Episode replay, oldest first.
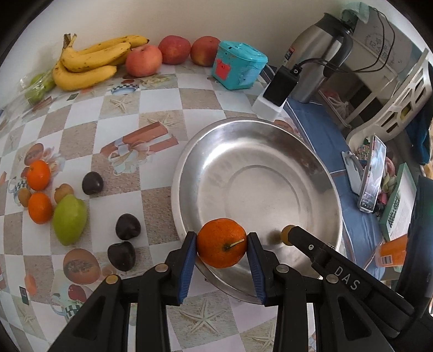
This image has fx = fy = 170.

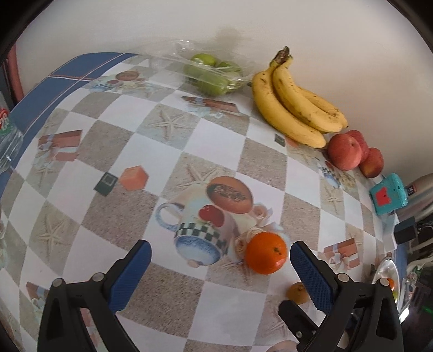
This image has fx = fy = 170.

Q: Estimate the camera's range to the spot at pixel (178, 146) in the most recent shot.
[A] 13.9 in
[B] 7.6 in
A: [B] 7.6 in
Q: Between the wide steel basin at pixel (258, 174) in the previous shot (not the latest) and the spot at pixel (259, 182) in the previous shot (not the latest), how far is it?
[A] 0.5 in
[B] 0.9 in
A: [A] 0.5 in
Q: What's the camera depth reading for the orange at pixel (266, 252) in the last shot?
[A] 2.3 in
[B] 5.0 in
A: [B] 5.0 in
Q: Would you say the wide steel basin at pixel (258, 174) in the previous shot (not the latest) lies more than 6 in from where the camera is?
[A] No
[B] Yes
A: [B] Yes
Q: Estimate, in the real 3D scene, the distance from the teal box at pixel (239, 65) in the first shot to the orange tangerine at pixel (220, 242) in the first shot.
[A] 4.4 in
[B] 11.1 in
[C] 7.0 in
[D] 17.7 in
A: [B] 11.1 in
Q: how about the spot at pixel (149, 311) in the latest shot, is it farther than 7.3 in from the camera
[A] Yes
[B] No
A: [B] No
